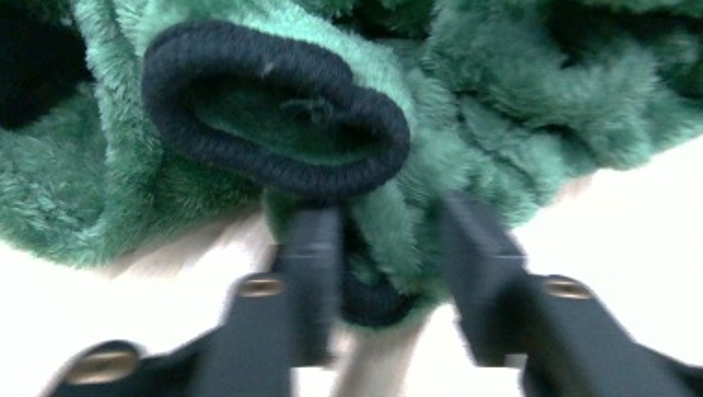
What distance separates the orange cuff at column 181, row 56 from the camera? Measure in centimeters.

Not in the image

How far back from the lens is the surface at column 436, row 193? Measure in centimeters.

Approx. 9.6 centimetres

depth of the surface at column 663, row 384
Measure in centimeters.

Approx. 5.1 centimetres

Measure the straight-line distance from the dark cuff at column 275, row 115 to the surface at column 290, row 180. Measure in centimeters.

Approx. 1.4 centimetres

